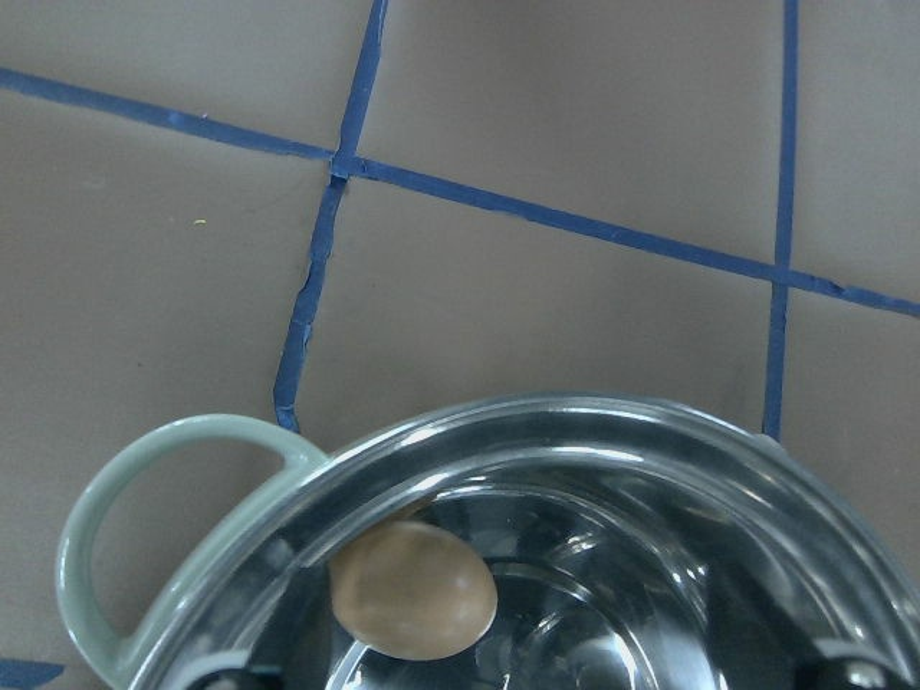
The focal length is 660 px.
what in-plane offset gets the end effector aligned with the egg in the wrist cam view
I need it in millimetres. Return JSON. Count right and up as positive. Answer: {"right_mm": -30, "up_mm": -32}
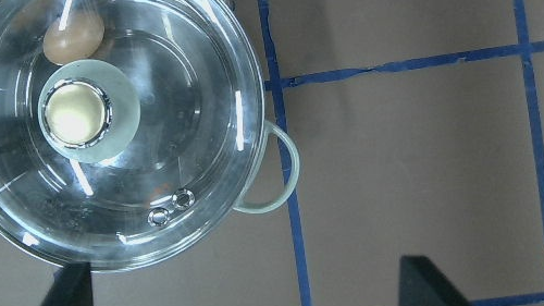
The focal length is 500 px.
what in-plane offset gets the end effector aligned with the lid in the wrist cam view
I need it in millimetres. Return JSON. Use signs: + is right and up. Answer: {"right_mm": -74, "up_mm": 36}
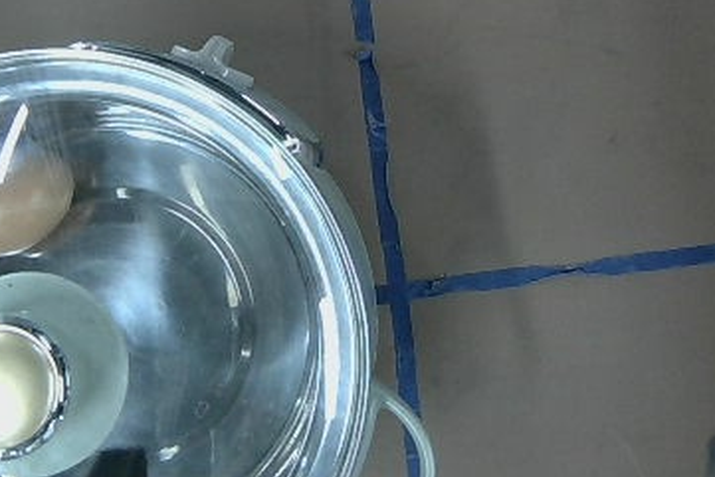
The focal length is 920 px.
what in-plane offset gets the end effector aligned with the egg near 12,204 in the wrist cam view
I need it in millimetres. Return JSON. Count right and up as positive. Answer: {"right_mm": -164, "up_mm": 2}
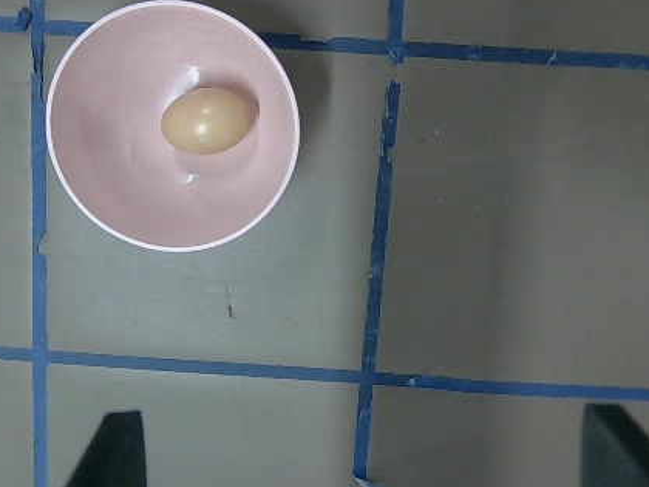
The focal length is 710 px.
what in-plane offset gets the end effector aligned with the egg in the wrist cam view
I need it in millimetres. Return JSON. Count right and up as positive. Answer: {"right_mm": -73, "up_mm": 57}
